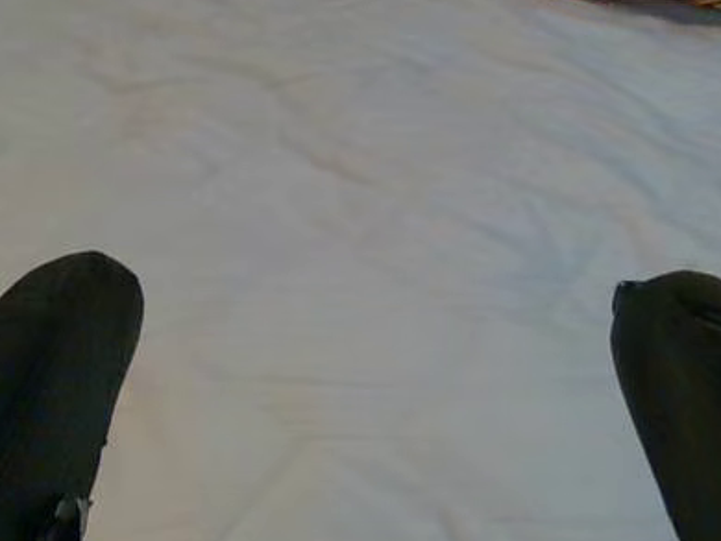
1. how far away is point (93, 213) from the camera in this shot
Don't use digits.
four hundred eighty millimetres
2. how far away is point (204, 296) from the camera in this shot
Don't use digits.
four hundred twenty-one millimetres
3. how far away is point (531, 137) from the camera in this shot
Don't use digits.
five hundred fifteen millimetres
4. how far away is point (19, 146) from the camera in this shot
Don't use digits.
five hundred forty-five millimetres
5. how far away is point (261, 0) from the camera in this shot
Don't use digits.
seven hundred nine millimetres
